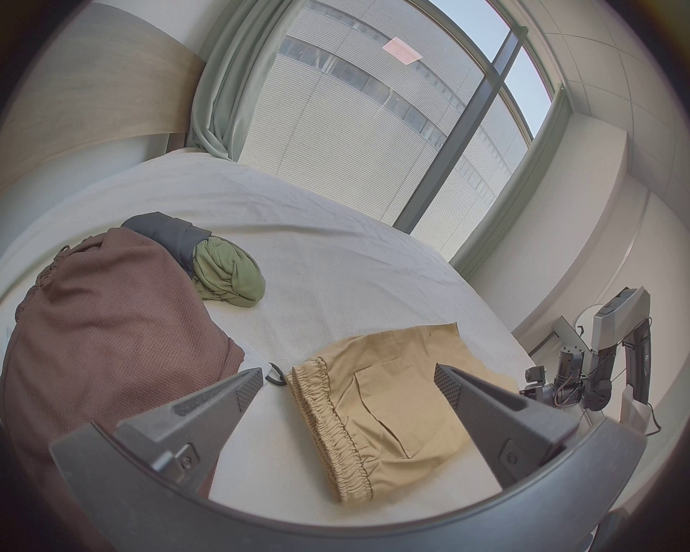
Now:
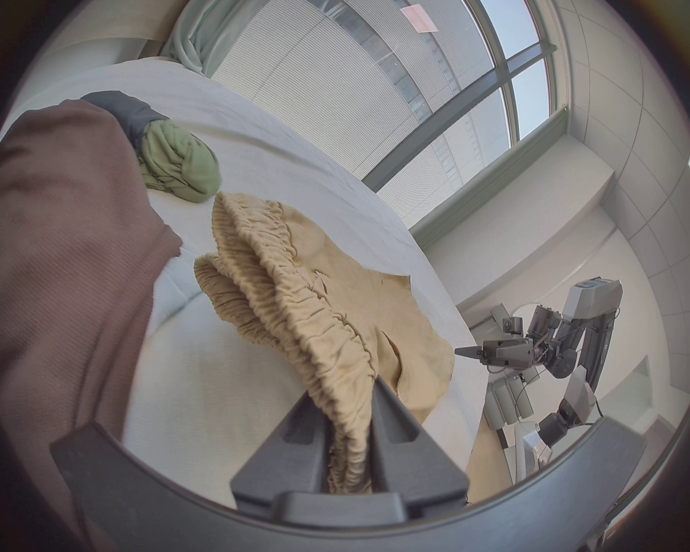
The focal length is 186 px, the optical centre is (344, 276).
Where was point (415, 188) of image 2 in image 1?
[447, 219]
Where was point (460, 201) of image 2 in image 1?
[495, 220]
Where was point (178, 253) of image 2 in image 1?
[242, 360]
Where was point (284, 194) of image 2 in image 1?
[320, 276]
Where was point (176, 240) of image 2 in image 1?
[240, 352]
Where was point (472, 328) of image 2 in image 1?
[533, 352]
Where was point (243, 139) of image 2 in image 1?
[276, 227]
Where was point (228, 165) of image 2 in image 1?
[268, 261]
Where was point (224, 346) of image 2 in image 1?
[283, 427]
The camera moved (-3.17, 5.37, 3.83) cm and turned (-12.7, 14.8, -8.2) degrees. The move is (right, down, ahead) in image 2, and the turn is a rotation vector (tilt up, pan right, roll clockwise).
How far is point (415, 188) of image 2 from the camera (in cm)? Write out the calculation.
Same point in image 1: (447, 219)
Lens distortion: too large to triangulate
Estimated depth ≈ 155.4 cm
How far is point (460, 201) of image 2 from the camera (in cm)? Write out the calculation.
Same point in image 1: (495, 220)
Lens distortion: too large to triangulate
Estimated depth ≈ 160.9 cm
